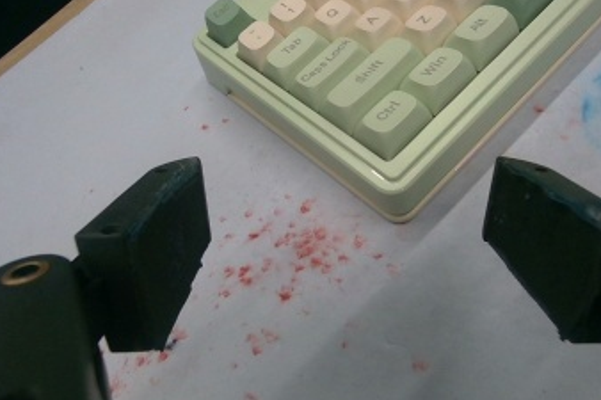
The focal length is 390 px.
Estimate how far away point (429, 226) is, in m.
0.136
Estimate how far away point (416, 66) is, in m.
0.136
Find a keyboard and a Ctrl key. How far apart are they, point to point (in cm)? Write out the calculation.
Keyboard: pixel (386, 77), depth ≈ 13.6 cm
Ctrl key: pixel (392, 125), depth ≈ 12.6 cm
Difference in the image plane ≈ 1.9 cm
Depth difference = 13.6 - 12.6 = 1.0 cm
Total distance = √(difference in the image plane² + depth difference²) = √(1.9² + 1.0²) = 2.1 cm
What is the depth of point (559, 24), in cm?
13.5
